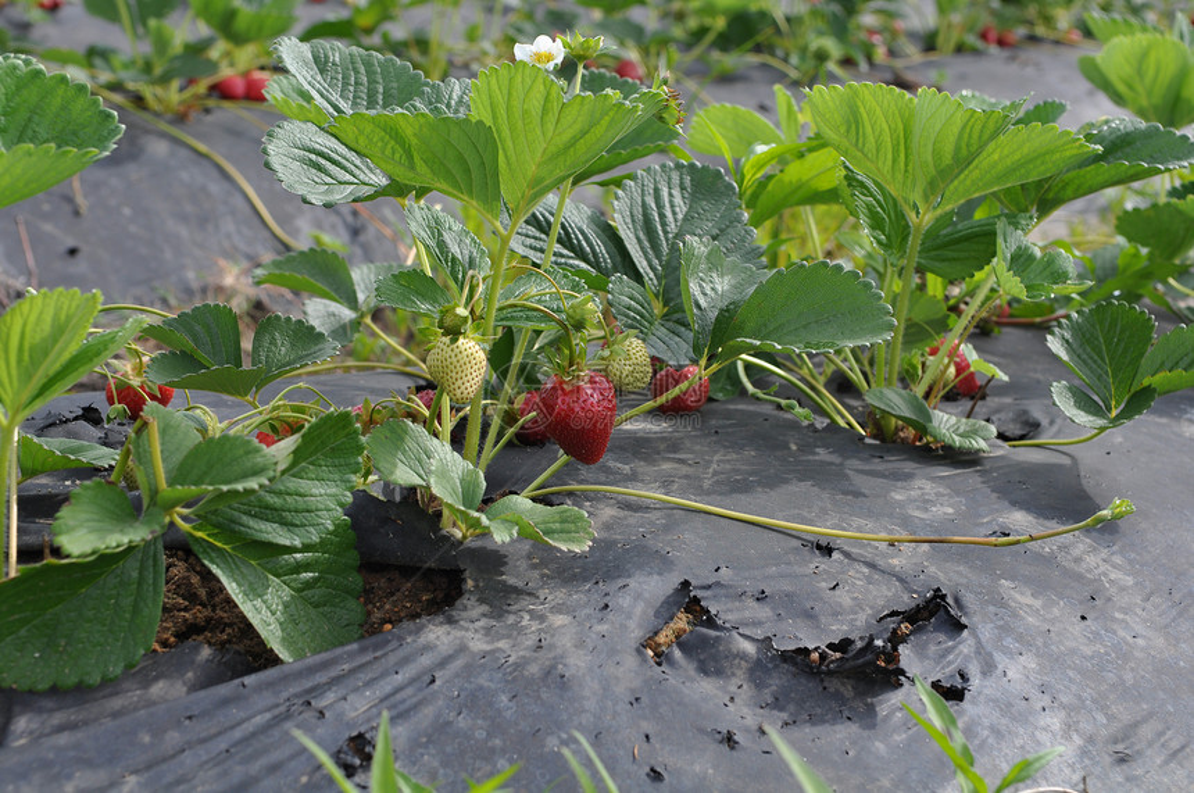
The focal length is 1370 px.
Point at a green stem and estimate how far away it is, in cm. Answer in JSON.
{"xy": [843, 535], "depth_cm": 56.7}
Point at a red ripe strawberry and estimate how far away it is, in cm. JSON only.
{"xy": [579, 414], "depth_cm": 53.3}
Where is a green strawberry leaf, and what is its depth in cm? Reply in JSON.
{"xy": [936, 145], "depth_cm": 58.1}
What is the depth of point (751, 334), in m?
0.552
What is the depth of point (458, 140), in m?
0.477
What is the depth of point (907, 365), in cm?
70.5
